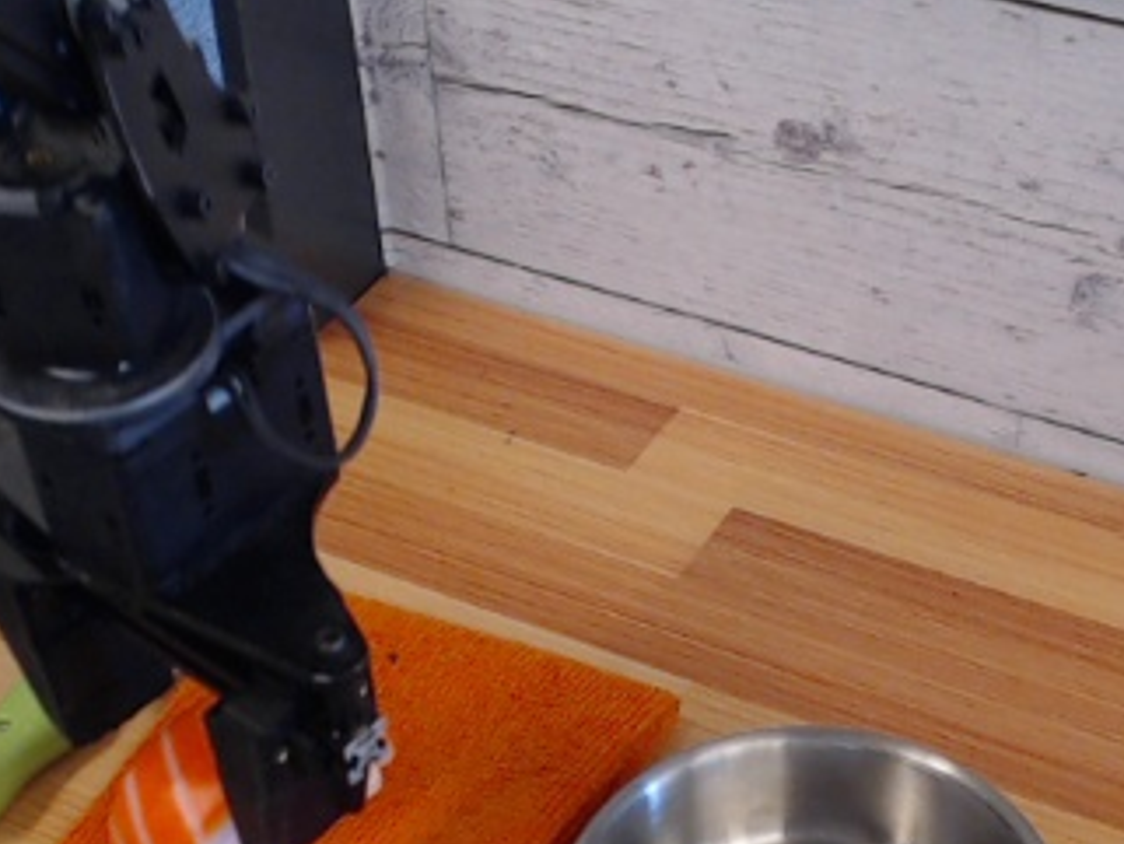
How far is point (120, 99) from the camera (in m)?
0.297
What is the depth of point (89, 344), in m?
0.332
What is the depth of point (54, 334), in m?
0.332
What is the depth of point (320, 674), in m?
0.357
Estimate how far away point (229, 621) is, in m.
0.365
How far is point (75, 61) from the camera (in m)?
0.288
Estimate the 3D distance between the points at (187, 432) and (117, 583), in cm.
3.4
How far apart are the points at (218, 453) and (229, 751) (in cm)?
5.4
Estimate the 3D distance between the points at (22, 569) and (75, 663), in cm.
2.7
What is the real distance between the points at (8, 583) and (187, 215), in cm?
10.4
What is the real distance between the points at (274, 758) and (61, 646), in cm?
6.8
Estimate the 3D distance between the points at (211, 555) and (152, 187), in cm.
8.0
